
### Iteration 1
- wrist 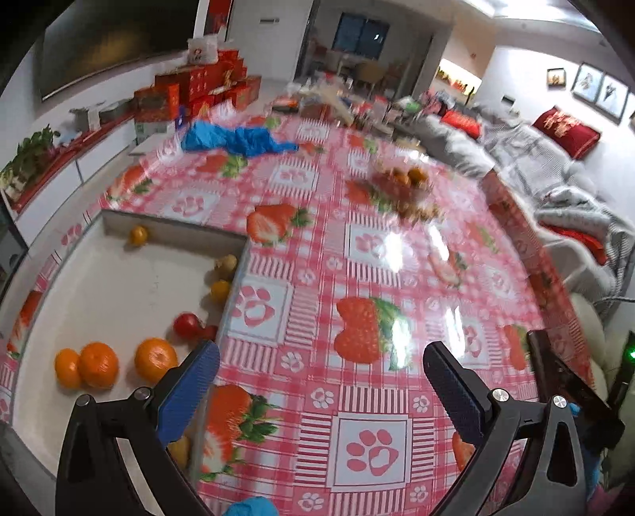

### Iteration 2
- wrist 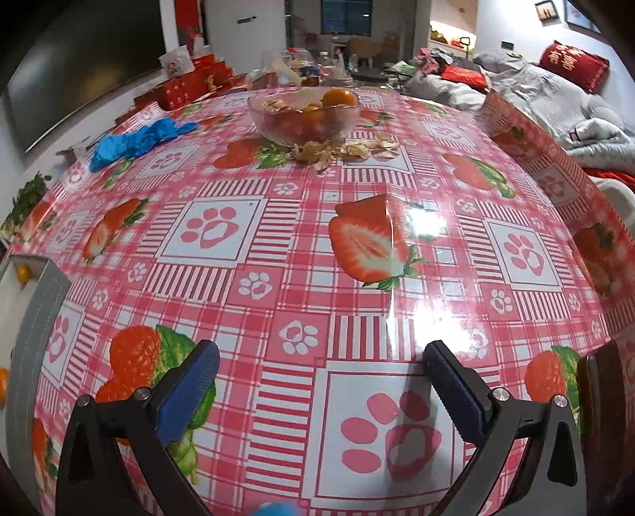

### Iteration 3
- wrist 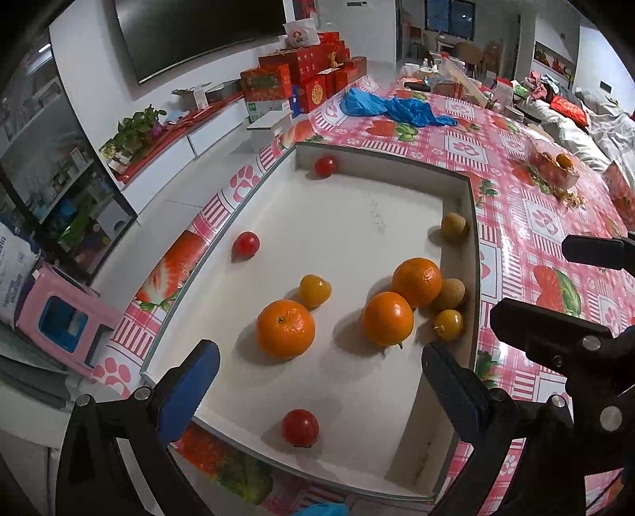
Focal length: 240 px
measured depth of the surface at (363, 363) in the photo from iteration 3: 162 mm
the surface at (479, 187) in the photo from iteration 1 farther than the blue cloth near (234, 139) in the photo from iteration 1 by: 189 mm
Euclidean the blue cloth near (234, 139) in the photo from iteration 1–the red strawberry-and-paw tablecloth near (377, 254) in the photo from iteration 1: 353 mm
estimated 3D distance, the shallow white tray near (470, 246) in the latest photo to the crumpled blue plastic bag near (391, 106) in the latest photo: 359 mm
